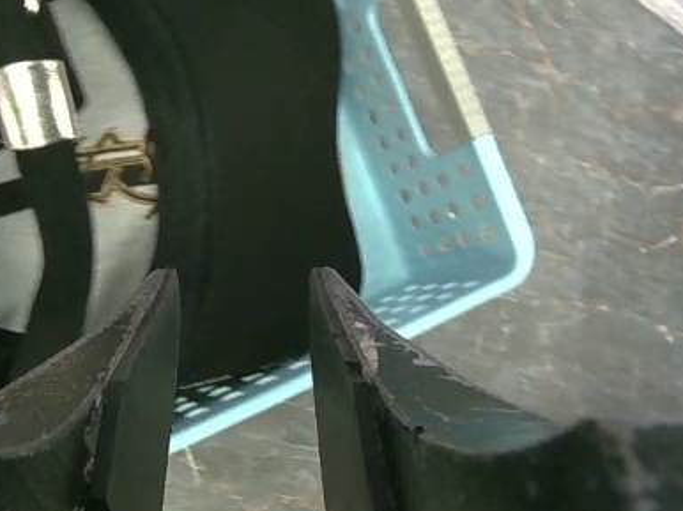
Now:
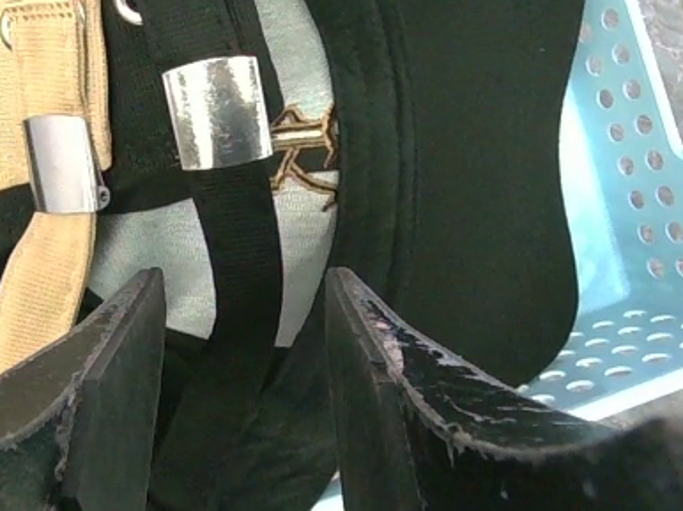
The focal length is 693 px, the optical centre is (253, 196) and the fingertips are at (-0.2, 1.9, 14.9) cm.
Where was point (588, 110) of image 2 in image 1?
[361, 127]
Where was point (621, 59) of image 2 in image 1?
[378, 83]
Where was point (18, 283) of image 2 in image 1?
out of view
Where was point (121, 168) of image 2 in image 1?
out of view
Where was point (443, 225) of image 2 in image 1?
[245, 220]
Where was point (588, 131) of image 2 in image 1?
[363, 145]
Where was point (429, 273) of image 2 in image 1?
[240, 263]
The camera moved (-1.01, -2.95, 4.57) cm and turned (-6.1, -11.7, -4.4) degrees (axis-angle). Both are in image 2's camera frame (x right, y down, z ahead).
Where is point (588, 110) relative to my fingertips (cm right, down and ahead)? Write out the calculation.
Same point in image 1: (361, 127)
Lens distortion: small
Corrected for the turn = (361, 127) rotated by (6.1, 11.7, 4.4) degrees = (524, 60)
Shift in x = 524 - 588 = -64 px
Pixels from centre = 524 - 253 = 271 px
Depth = (focal length × move right - pixels from centre × move ahead) / shift = (693 × (-1.01) - 271 × 4.57) / (-64) = (-699.93 - 1238.47) / (-64) = -1938.4 / (-64) = 30.3 cm
Right of the camera ≈ 14.8 cm
Down from the camera ≈ -3.8 cm
From the fingertips = (right, down, depth) - fingertips = (14.8, -3.8, 30.3) - (-0.2, 1.9, 14.9) = (15.0, -5.7, 15.4) cm
Between the fingers? no
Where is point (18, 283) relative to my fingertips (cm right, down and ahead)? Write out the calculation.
Same point in image 1: out of view, so can't triangulate
Depth by eye ≈ 14.5 cm
Right of the camera = (x - centre x) × depth / focal length = (18 - 253) × 14.5 / 693 = -4.9 cm
Down from the camera = (y - centre y) × depth / focal length = (283 - 196) × 14.5 / 693 = 1.8 cm
From the fingertips = (right, down, depth) - fingertips = (-4.9, 1.8, 14.5) - (-0.2, 1.9, 14.9) = (-4.7, -0.1, -0.4) cm
Between the fingers? maybe
